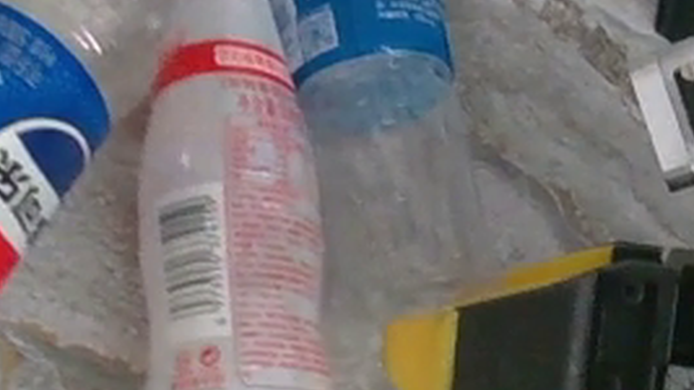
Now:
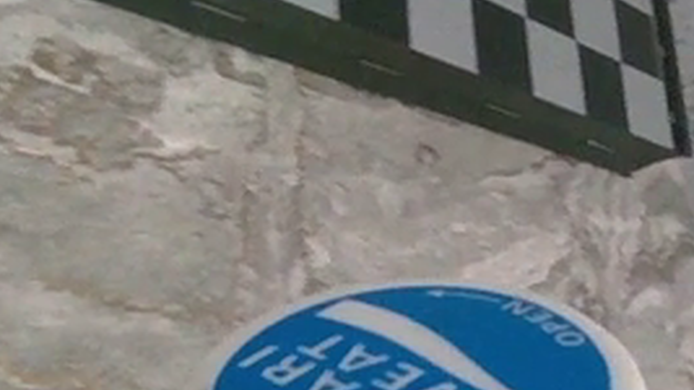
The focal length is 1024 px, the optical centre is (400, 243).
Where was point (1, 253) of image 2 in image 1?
[616, 166]
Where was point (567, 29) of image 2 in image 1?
out of view
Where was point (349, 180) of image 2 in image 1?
out of view
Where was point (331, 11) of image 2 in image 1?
out of view
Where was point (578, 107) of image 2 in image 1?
out of view
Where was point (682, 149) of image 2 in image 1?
out of view
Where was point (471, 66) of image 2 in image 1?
out of view
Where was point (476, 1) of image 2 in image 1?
out of view
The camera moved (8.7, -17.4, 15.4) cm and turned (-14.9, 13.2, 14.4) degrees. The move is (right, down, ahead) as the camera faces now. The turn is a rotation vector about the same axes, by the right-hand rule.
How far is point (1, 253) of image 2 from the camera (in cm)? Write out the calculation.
In image 1: (616, 166)
Lens distortion: small
Corrected for the turn = (616, 166) rotated by (14.9, -13.2, -14.4) degrees = (322, -132)
Parallax in y = -132 − 253 = -385 px
Pixels from centre = -132 − 243 = -375 px
Depth = (focal length × move down − pixels from centre × move ahead) / parallax = (1024 × (-17.4) − (-375) × 15.4) / (-385) = (-17817.6 − (-5775)) / (-385) = -12042.6 / (-385) = 31.3 cm
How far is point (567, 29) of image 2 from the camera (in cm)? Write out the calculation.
In image 1: out of view, so can't triangulate
Estimated depth ≈ 50.1 cm
